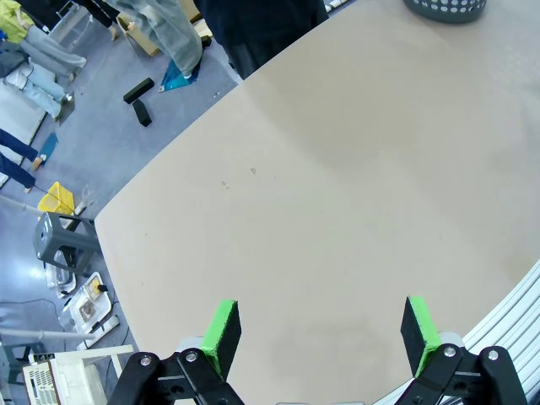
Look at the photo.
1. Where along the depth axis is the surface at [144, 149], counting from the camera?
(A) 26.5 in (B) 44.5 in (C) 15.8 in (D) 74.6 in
(D)
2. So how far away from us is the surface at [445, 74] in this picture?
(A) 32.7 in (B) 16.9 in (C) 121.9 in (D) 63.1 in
(B)
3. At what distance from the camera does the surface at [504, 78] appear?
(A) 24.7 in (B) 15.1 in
(B)
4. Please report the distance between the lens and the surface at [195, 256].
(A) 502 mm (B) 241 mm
(A)
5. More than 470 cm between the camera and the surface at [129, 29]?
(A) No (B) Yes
(A)
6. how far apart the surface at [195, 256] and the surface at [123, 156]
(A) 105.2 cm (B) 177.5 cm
(B)
